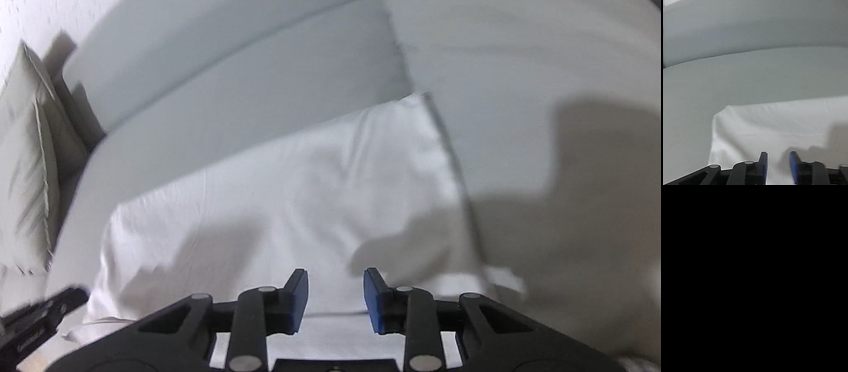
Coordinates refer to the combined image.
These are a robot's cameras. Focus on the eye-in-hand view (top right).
**Question:** Which sits closer to the camera, the grey backrest cushion at x=755, y=18 or the pale grey sofa seat at x=755, y=72, in this frame? Reply in plain English.
**Answer:** Looking at the grey backrest cushion at x=755, y=18 and the pale grey sofa seat at x=755, y=72, what sits nearer the lens is the pale grey sofa seat.

**Question:** As seen in the photo, which lies farther from the camera: pixel x=673, y=43 or the flat white cloth garment at x=809, y=129? Reply in plain English.
**Answer:** Between pixel x=673, y=43 and the flat white cloth garment at x=809, y=129, the greater distance from the camera belongs to pixel x=673, y=43.

**Question:** Please compute the straight-line distance between pixel x=673, y=19 and the flat white cloth garment at x=809, y=129. Reply in plain English.
**Answer:** The distance of pixel x=673, y=19 from the flat white cloth garment at x=809, y=129 is about 644 millimetres.

**Question:** Would you say pixel x=673, y=19 is behind pixel x=787, y=115, depth-wise, from the camera's view? True or false?
**Answer:** True.

